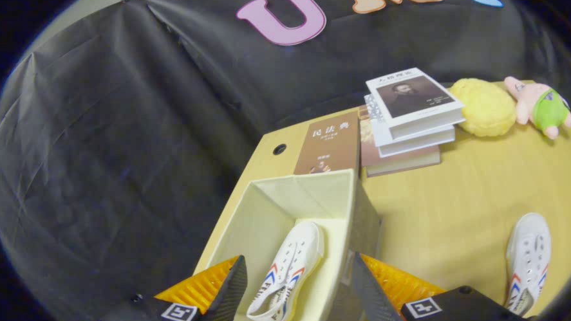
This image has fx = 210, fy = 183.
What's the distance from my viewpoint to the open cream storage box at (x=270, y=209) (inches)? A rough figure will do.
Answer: ~16 in
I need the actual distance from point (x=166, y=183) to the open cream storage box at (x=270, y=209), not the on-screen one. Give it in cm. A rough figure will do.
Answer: ~58 cm
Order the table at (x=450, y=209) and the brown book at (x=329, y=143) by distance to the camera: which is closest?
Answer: The table
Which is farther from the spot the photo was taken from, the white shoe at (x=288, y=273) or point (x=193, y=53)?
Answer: Point (x=193, y=53)
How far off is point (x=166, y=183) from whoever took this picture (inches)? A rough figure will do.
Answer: ~30 in
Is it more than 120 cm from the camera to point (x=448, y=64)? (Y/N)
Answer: N
